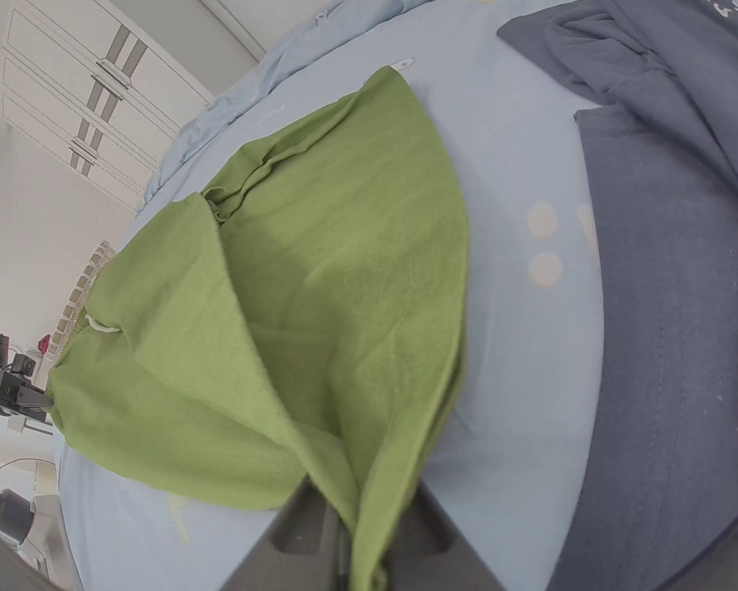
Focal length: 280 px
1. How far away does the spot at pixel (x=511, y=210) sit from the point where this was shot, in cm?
Looks like 9.2 centimetres.
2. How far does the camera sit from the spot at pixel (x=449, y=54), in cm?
About 18.2 centimetres.
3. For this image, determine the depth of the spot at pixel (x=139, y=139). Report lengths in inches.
That's 48.2 inches.
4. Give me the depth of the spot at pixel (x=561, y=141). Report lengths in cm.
Roughly 9.4 centimetres.
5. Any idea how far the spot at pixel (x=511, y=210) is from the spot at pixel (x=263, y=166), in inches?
Around 7.6 inches.
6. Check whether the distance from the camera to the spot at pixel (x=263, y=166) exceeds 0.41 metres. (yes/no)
no
